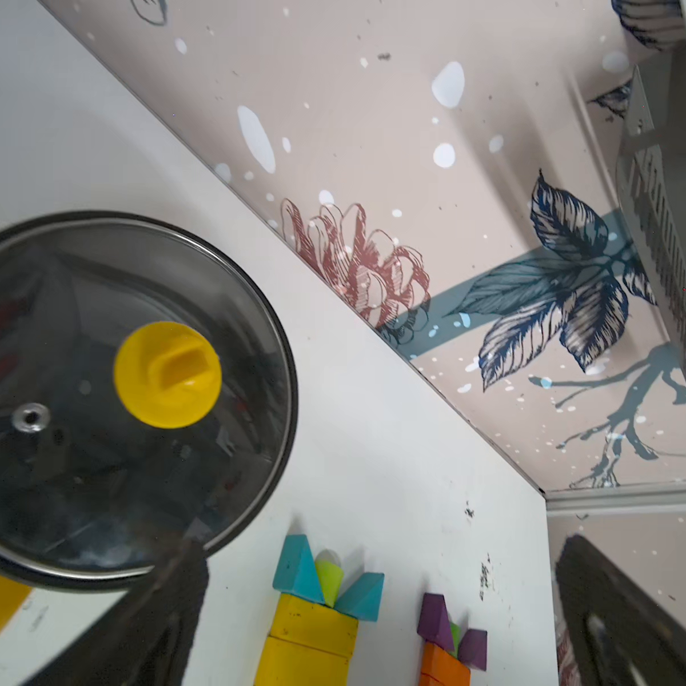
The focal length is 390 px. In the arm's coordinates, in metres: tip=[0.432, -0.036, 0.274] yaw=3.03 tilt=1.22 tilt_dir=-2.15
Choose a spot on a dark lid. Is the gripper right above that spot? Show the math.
Dark lid: at (58, 489)
Where the gripper would land: (55, 566)
Offset right in the image: about -0.040 m
Offset up in the image: about 0.024 m
Image right, in the arm's axes = (cos(yaw), sin(yaw)) = (cos(3.03), sin(3.03)) = (-0.994, 0.111)
Image up, in the arm's axes = (-sin(yaw), cos(yaw)) = (-0.111, -0.994)
Move = offset right * image right + offset up * image up = -0.040 * (-0.994, 0.111) + 0.024 * (-0.111, -0.994) = (0.037, -0.028) m
Target = tip + move = (0.432, -0.036) + (0.037, -0.028) = (0.469, -0.064) m
Length of the move = sqrt(0.037^2 + (-0.028)^2) = 0.046 m
Lined up (within 0.02 m)? 0.046 >= 0.02, so no
